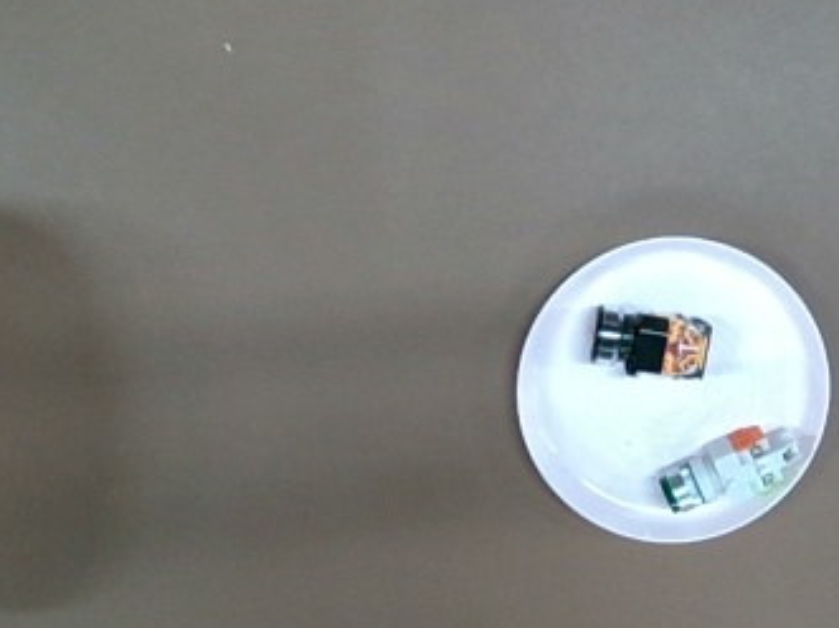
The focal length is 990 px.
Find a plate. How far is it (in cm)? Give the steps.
Location: (602, 426)
Endpoints: (562, 500), (782, 280)
Apparent size = √((782 − 562)² + (500 − 280)²) = 311 px
Real size ≈ 18.1 cm
Depth = focal length × real size ÷ apparent size = 990 × 18.1 ÷ 311 = 57.6 cm
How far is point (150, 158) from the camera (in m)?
0.573
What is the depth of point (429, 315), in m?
0.585
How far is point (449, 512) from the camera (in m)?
0.607
